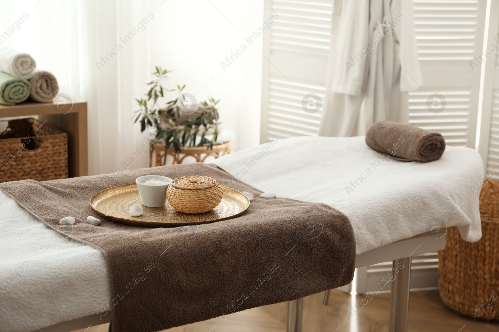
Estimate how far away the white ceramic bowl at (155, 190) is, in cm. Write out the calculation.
Endpoints: (135, 180), (172, 180)
Actual span ≈ 8.6 cm
Span in pixels = 172 - 135 = 37 px
Focal length ≈ 1040 px
Depth = focal length × actual span / span in pixels = 1040 × 8.6 / 37 = 241.7 cm
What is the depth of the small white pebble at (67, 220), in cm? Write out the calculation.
Endpoints: (59, 220), (75, 220)
Actual span ≈ 3.5 cm
Span in pixels = 75 - 59 = 16 px
Depth = focal length × actual span / span in pixels = 1040 × 3.5 / 16 = 227.5 cm
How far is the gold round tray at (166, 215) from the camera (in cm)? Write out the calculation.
Endpoints: (90, 201), (249, 206)
Actual span ≈ 36.7 cm
Span in pixels = √((249 - 90)² + (206 - 201)²) = 159 px
Depth = focal length × actual span / span in pixels = 1040 × 36.7 / 159 = 240.1 cm
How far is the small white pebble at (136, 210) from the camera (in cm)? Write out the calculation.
Endpoints: (128, 210), (143, 210)
Actual span ≈ 3.3 cm
Span in pixels = 143 - 128 = 15 px
Depth = focal length × actual span / span in pixels = 1040 × 3.3 / 15 = 228.8 cm
